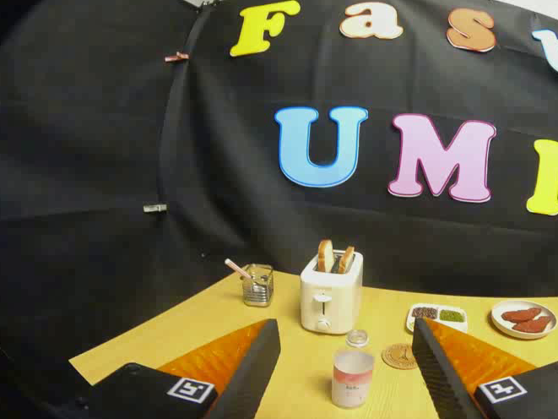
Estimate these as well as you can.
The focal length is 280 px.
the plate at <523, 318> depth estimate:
17.0 inches
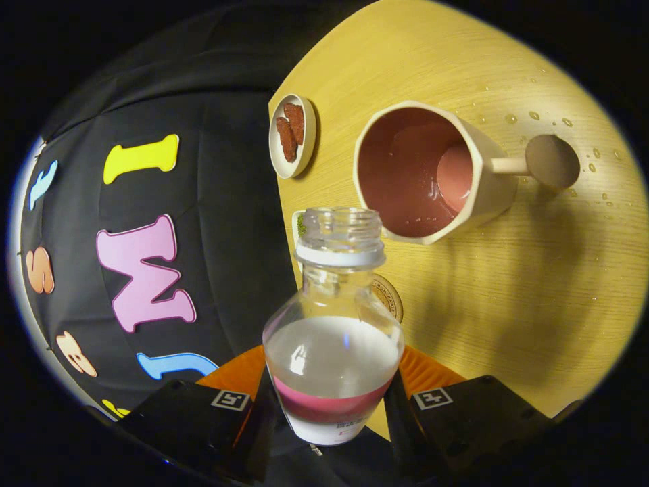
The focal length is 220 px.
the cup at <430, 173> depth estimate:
6.7 inches
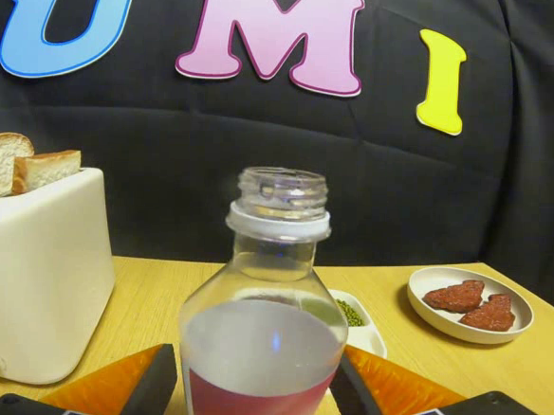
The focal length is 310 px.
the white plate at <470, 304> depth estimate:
13.3 inches
